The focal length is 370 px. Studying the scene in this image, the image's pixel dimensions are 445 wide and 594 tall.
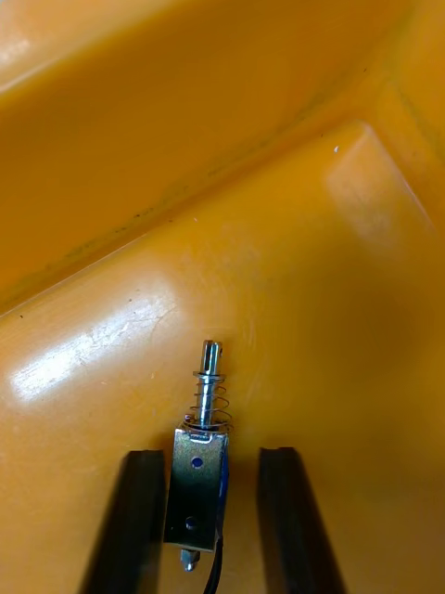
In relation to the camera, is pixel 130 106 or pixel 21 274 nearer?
pixel 130 106

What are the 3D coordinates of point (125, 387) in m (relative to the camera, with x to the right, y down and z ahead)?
(-0.027, 0.030, 0.111)

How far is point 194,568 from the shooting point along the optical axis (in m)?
0.100

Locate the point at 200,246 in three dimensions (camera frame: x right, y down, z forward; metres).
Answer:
(-0.004, -0.013, 0.113)

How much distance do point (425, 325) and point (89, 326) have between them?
10.2cm

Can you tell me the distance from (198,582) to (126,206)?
0.110 m

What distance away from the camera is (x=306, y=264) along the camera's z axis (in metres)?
0.111

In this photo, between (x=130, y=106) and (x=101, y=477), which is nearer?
(x=130, y=106)

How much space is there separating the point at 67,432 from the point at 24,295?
0.145 feet

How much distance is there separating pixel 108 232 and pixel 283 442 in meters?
0.080

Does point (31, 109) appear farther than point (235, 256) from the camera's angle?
No

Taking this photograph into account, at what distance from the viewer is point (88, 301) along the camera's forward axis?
114 mm

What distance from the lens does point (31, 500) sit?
0.110 metres

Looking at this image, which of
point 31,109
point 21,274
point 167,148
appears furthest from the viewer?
point 21,274

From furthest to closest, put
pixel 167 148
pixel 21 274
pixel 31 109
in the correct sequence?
pixel 21 274 > pixel 167 148 > pixel 31 109

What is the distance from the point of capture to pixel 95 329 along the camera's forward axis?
0.371ft

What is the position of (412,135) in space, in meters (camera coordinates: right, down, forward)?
(0.055, -0.042, 0.100)

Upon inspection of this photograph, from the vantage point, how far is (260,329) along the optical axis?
0.110 meters

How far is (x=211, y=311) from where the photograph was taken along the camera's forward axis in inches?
4.39

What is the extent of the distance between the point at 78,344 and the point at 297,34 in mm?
98

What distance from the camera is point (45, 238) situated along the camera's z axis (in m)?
0.090

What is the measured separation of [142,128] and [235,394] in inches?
3.01

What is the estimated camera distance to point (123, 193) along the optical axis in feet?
0.292
